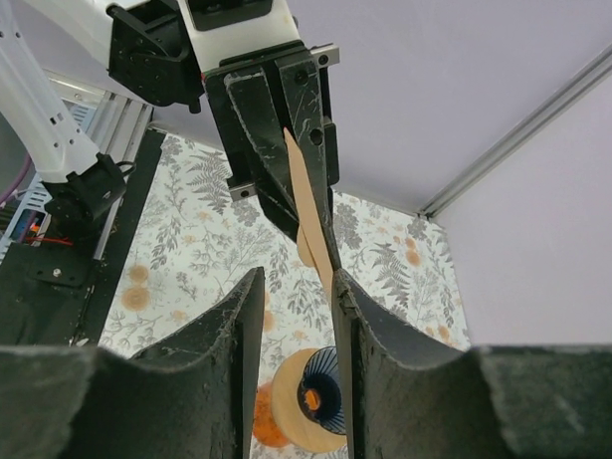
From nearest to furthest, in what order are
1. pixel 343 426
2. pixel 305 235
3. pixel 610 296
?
pixel 305 235 → pixel 343 426 → pixel 610 296

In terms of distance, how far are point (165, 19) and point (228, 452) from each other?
32.2 centimetres

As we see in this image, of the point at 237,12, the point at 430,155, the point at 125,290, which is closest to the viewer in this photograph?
the point at 237,12

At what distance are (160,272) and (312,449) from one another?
1.148 feet

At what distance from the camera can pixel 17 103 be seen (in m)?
0.409

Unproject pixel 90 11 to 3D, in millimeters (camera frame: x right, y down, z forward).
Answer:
(-165, -167, 295)

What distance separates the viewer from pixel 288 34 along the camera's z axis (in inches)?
8.11

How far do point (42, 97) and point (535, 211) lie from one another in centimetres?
83.3

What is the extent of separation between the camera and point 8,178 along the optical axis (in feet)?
1.907

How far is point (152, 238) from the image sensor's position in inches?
25.17

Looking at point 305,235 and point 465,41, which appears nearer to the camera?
point 305,235

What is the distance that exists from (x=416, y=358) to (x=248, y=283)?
0.070 meters

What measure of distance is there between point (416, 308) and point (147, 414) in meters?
0.828

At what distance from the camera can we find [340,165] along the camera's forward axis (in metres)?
0.927

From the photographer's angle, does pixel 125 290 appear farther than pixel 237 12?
Yes

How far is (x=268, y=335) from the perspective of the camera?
25.16 inches

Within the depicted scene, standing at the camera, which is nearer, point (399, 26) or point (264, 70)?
point (264, 70)

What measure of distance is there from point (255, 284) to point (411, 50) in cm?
69.2

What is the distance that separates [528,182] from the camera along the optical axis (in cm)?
80.3

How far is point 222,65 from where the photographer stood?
21.1cm

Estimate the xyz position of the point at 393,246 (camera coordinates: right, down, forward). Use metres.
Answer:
(0.199, 0.039, 0.888)

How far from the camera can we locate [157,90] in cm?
31.2

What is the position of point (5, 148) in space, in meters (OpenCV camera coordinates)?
(-0.473, -0.127, 0.605)
